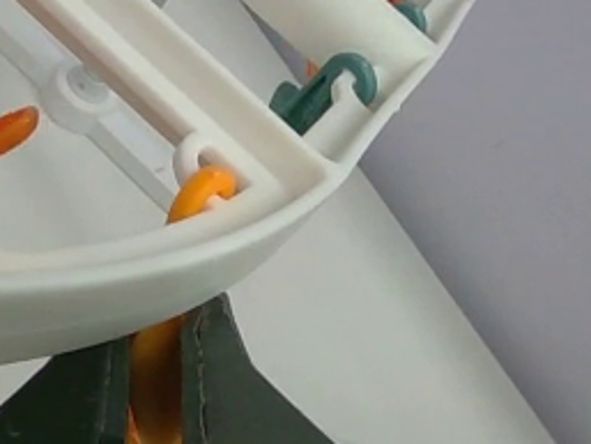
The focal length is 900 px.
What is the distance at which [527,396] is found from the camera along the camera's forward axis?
89.1cm

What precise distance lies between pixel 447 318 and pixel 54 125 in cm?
40.4

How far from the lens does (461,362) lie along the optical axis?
2.729 ft

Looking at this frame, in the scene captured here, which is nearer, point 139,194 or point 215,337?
point 215,337

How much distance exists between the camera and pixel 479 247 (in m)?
0.898

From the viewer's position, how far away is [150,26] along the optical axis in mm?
143

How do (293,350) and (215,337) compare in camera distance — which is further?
(293,350)

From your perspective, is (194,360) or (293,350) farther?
(293,350)

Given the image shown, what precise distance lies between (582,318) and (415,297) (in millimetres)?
148

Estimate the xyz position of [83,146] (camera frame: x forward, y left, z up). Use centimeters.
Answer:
(68.6, 16.5, 5.9)

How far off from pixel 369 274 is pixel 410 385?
0.352 feet

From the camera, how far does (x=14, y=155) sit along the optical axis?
636 millimetres

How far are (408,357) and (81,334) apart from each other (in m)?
0.694

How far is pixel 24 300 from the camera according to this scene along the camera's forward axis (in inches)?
4.00

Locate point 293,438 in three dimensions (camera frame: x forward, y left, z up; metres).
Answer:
(0.088, 0.000, -0.021)

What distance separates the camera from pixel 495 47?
85.0cm

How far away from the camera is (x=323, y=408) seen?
0.689 metres

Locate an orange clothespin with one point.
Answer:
[155,438]
